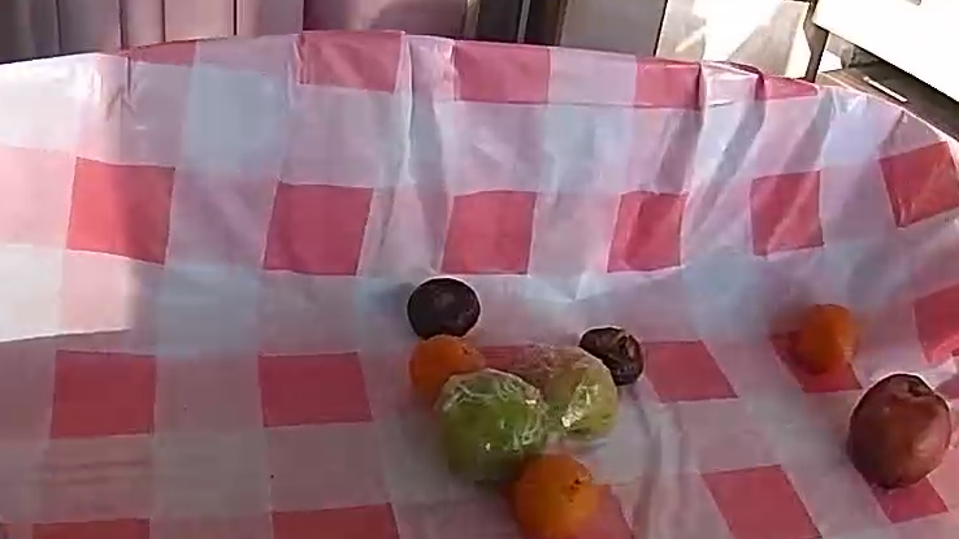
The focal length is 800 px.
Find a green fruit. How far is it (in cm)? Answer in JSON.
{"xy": [490, 417], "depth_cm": 37.0}
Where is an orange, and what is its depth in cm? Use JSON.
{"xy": [555, 494], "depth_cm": 35.0}
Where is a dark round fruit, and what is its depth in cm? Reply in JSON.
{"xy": [439, 305], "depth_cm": 45.8}
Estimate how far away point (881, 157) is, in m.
0.48
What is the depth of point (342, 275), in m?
0.47
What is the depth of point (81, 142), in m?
0.37
